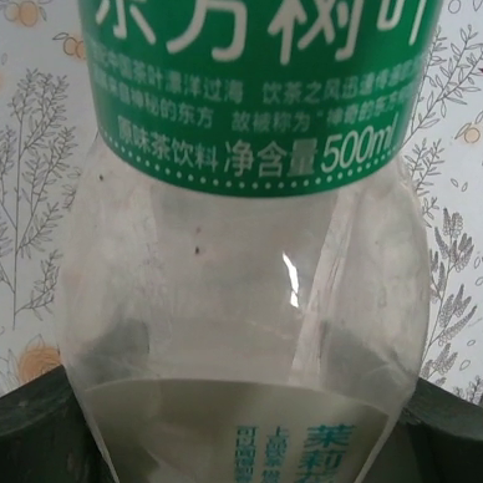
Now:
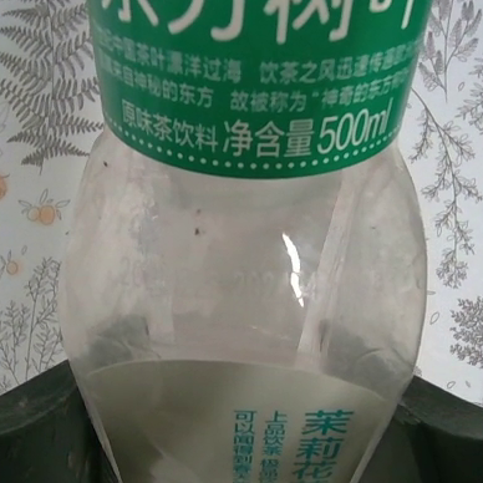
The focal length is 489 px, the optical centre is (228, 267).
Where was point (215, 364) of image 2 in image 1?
moved
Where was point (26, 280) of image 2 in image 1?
[9, 97]
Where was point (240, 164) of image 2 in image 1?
moved
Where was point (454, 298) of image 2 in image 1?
out of view
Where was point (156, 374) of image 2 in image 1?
moved
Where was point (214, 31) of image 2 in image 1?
moved
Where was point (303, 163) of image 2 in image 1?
moved
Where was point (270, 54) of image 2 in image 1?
moved
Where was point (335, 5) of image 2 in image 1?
moved
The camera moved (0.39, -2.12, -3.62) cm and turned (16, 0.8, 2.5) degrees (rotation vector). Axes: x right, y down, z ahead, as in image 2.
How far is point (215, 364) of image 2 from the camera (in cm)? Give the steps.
In image 1: it moved, so can't triangulate
Depth ≈ 6.3 cm
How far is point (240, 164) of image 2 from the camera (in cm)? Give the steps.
In image 1: it moved, so can't triangulate
Depth ≈ 5.5 cm
